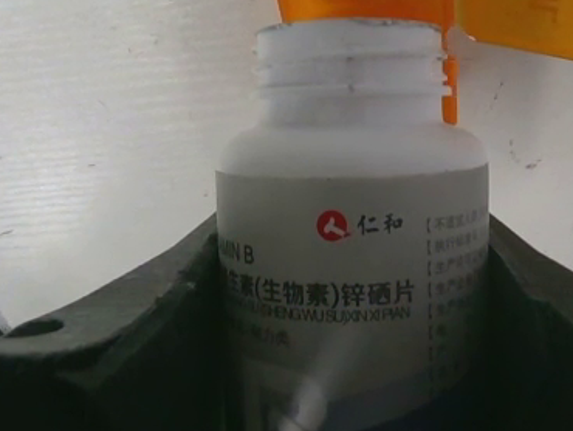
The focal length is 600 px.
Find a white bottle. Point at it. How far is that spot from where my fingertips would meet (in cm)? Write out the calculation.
Where the fingertips would meet: pixel (357, 211), depth ≈ 14.9 cm
White bottle: pixel (352, 197), depth ≈ 9.2 cm
Ahead = object depth - fingertip depth = 9.2 - 14.9 = -5.7 cm
Right of the fingertips ≈ 0.0 cm
Down from the fingertips ≈ -0.9 cm
Total distance = √(ahead² + right² + down²) = √((-5.7)² + 0.0² + (-0.9)²) = 5.8 cm
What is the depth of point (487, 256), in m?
0.108
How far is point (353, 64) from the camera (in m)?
0.096
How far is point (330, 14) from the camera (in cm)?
13.0
